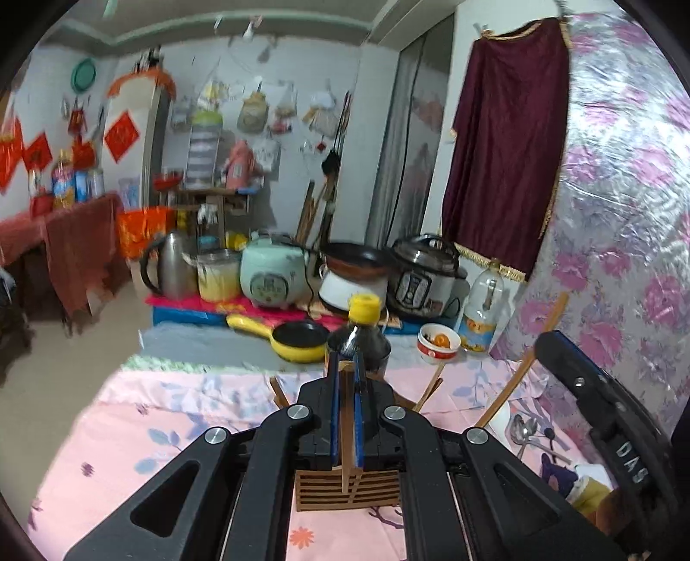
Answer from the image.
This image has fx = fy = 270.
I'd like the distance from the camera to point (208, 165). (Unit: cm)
159.2
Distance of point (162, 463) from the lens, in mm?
259
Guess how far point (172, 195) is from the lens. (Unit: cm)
172.3
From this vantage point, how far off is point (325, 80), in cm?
170.4
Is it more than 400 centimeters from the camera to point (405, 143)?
No.
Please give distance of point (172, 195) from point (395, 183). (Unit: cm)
186.9
